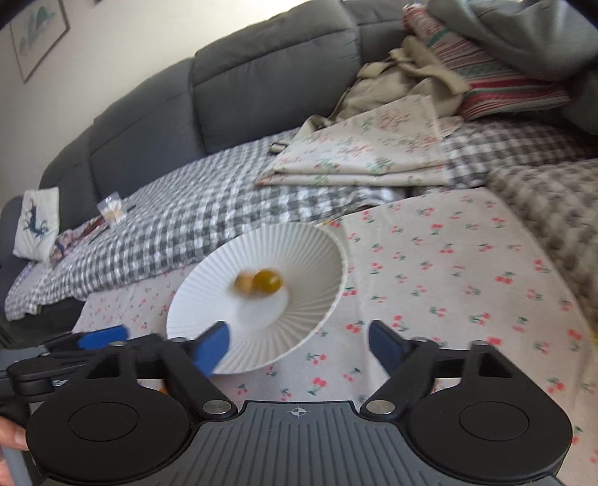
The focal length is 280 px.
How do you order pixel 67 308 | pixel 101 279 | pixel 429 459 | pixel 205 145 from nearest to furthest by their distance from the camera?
pixel 429 459 < pixel 101 279 < pixel 67 308 < pixel 205 145

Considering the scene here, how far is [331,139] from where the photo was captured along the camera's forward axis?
518 millimetres

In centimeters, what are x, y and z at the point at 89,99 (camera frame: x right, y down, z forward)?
(-107.0, -80.7, 93.0)

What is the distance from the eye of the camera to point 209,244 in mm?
434

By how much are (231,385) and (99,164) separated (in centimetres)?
117.7

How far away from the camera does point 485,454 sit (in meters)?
0.035

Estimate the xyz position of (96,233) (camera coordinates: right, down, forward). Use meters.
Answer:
(-0.697, -0.086, 0.765)

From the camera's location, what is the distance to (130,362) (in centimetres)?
7.1

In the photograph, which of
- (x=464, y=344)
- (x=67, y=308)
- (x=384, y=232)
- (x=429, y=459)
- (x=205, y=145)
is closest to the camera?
(x=429, y=459)

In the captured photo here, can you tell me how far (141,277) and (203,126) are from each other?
62.1 cm

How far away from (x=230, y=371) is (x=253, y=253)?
179 mm

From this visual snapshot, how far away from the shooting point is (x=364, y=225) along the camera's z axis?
348 millimetres

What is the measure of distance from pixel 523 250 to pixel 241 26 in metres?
1.168

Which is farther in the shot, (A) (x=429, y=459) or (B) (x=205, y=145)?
(B) (x=205, y=145)

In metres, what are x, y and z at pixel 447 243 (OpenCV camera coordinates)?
(0.162, -0.017, 0.279)

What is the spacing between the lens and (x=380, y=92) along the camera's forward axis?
1.670 feet

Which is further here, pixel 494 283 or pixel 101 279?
pixel 101 279

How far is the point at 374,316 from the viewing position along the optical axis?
0.259m

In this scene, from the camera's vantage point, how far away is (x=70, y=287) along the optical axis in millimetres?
539

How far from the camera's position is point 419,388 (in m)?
0.063

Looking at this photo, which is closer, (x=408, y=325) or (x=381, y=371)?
(x=381, y=371)

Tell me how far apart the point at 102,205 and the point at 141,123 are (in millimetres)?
441

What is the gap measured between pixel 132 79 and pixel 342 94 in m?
0.969
